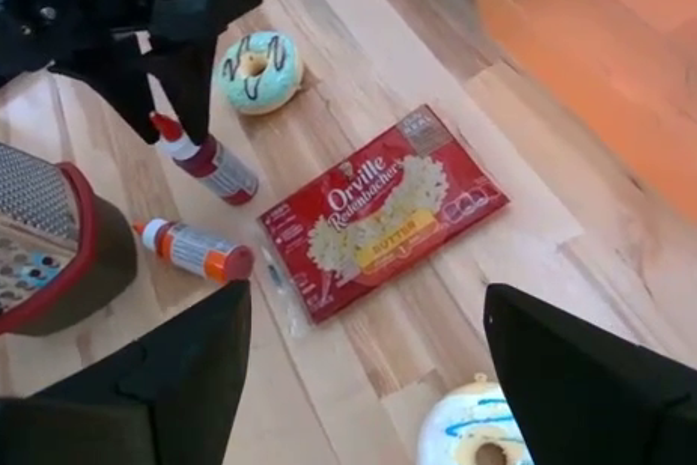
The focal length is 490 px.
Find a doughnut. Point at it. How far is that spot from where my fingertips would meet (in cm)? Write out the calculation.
Where the fingertips would meet: at (371, 302), depth ≈ 10.9 cm
Doughnut: at (261, 65), depth ≈ 44.6 cm
Forward = object depth − fingertip depth = 44.6 − 10.9 = 33.7 cm
Right of the fingertips ≈ -6.7 cm
Down from the fingertips ≈ -15.8 cm
Total distance = √(forward² + right² + down²) = √(33.7² + (-6.7)² + (-15.8)²) = 37.8 cm
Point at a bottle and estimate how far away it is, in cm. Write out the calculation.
Location: (205, 161)
Edges: (189, 172), (214, 138)
Apparent size = √((214 − 189)² + (172 − 138)²) = 42 px
Real size ≈ 3.2 cm
Distance from the camera = focal length × real size ÷ apparent size = 490 × 3.2 ÷ 42 = 37.3 cm
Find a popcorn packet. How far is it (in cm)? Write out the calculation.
Location: (405, 194)
Edges: (286, 275), (465, 153)
Apparent size = √((465 − 286)² + (275 − 153)²) = 217 px
Real size ≈ 16.0 cm
Distance from the camera = focal length × real size ÷ apparent size = 490 × 16.0 ÷ 217 = 36.1 cm
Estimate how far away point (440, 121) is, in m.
0.373
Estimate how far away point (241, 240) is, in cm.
41.2
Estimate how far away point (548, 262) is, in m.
0.324
